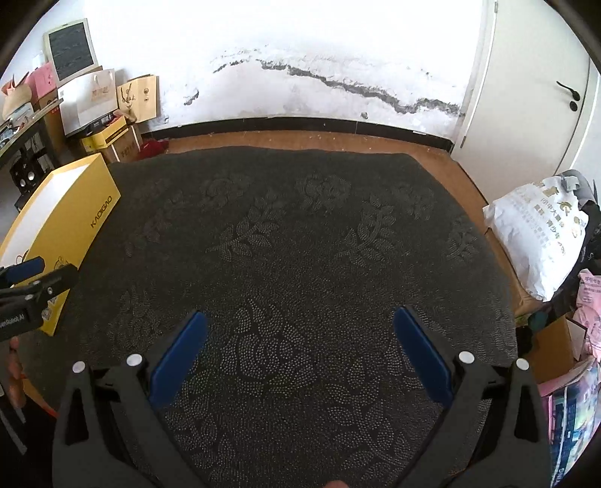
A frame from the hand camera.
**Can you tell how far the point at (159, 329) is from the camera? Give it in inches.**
About 8.3 in

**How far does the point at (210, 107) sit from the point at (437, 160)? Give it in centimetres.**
About 168.2 cm

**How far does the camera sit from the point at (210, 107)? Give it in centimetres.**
About 132.2 cm

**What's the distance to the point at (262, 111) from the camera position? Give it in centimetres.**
About 138.0 cm

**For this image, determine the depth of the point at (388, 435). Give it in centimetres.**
About 15.1 cm

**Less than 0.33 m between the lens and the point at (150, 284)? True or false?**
True

